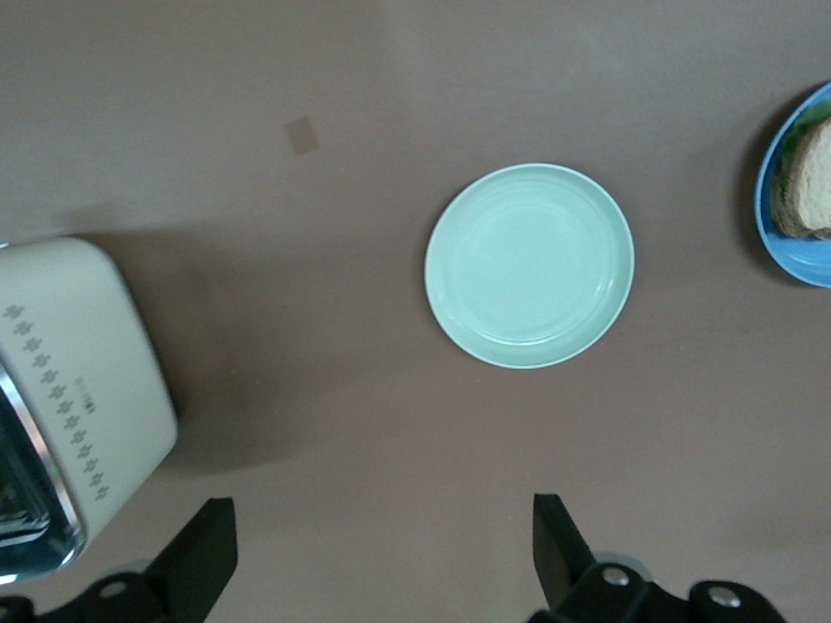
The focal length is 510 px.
(1) To center the gripper on the toaster at (78,390), go left or right?
[A] left [B] right
Solution: A
(2) how much do we shift the wrist sideways to center the fingers on the empty mint-green plate at (530,265)
[A] left by 12 centimeters [B] right by 12 centimeters
Solution: B
(3) Please report the distance between the lens and the toaster at (78,390).
[A] 26 centimeters [B] 40 centimeters
Solution: B
(4) Forward distance along the approach axis, fingertips to the empty mint-green plate at (530,265)?
[A] 53 centimeters [B] 34 centimeters
Solution: B
